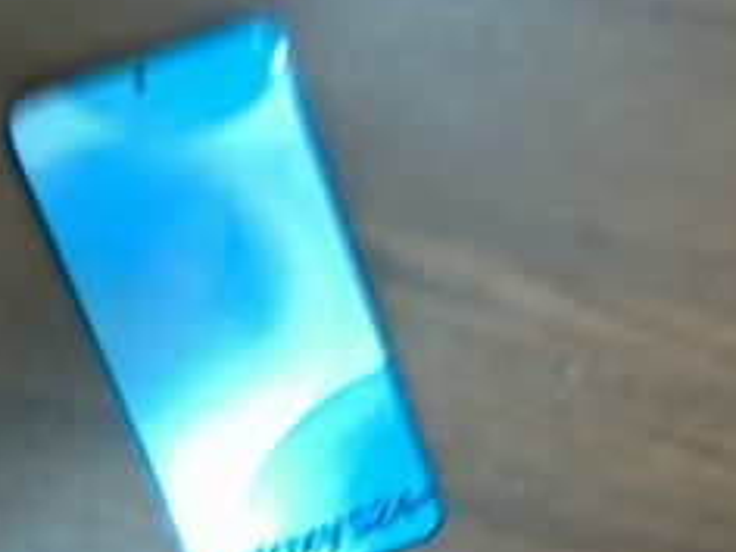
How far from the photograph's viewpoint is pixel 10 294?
26.7 centimetres

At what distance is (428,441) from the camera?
297mm

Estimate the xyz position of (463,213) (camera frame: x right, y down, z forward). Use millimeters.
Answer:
(26, -17, 280)

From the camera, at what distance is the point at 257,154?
256 millimetres

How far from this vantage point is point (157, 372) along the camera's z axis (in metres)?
0.268

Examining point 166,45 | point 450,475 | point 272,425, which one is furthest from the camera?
point 450,475

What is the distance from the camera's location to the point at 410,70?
267 mm

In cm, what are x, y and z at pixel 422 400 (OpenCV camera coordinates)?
(1.5, 3.6, 29.4)

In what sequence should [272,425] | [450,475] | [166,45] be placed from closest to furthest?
[166,45]
[272,425]
[450,475]

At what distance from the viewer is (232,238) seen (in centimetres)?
26.1

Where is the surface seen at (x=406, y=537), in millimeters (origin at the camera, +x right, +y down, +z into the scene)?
(11, 75, 293)

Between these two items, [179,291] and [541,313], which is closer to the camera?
[179,291]

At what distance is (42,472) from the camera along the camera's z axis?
282mm

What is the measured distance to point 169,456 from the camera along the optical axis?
27.6 centimetres

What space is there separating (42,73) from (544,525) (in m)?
0.195

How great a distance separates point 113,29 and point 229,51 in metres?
0.031

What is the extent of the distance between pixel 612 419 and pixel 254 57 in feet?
0.493

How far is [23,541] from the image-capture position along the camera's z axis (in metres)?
0.287

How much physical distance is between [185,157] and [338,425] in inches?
3.32

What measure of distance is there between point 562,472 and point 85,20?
18.7 cm

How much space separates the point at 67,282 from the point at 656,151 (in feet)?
0.538

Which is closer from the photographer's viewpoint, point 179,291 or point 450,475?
point 179,291
